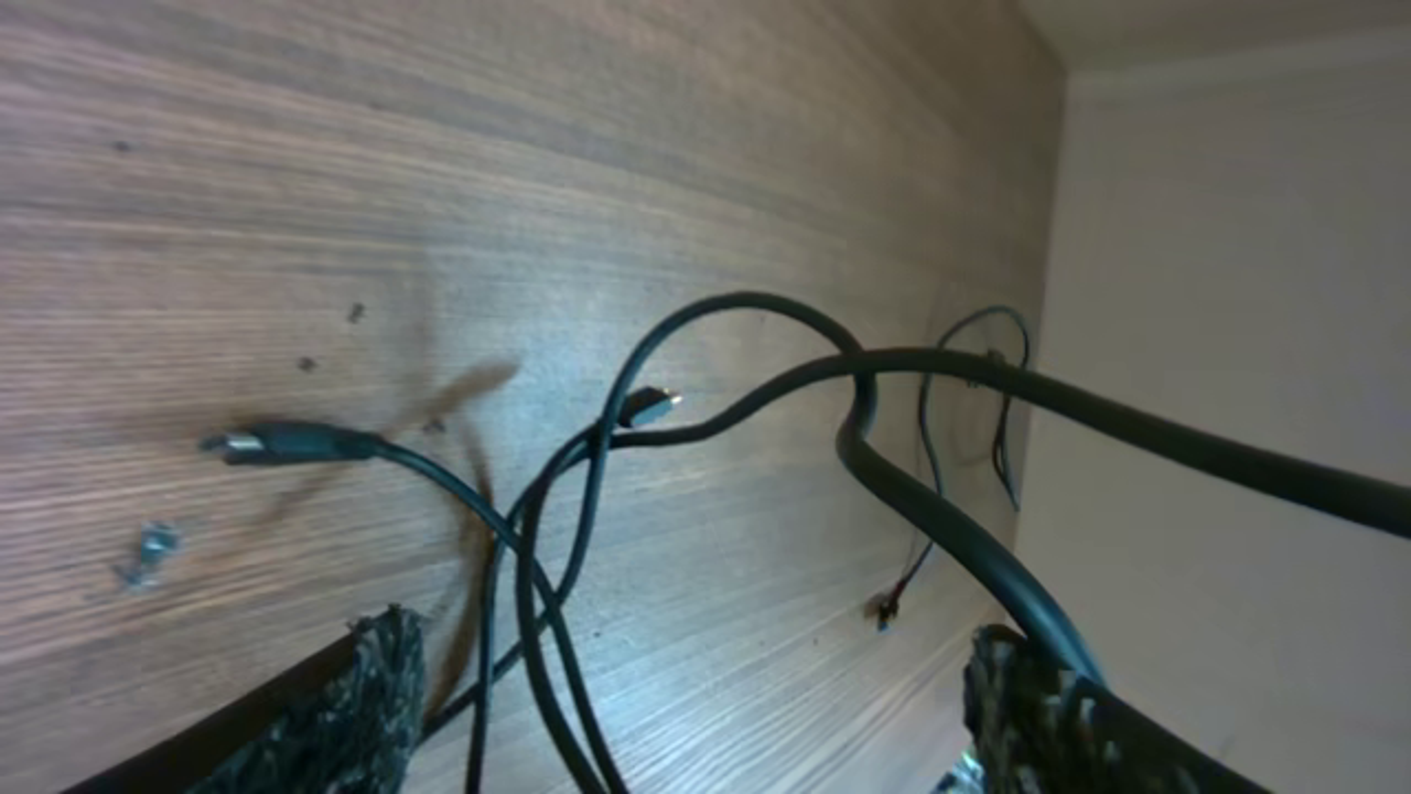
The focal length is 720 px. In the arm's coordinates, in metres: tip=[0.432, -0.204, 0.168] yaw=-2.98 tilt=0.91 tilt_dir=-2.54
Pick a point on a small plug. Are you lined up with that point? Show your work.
Small plug: at (267, 442)
Going straight down, the gripper lands at: (243, 462)
Gap right in the image ≈ 0.006 m
Gap up in the image ≈ 0.006 m
Image right, in the arm's axes = (cos(yaw), sin(yaw)) = (cos(-2.98), sin(-2.98)) = (-0.987, -0.161)
Image up, in the arm's axes = (-sin(yaw), cos(yaw)) = (0.161, -0.987)
Move = gap right × image right + gap up × image up = 0.006 × (-0.987, -0.161) + 0.006 × (0.161, -0.987) = (-0.005, -0.007) m
New position = tip + move = (0.432, -0.204) + (-0.005, -0.007) = (0.427, -0.211) m
Distance to move = √((-0.005)² + (-0.007)²) = 0.009 m
Lined up (within 0.02 m)? 0.009 < 0.02, so yes
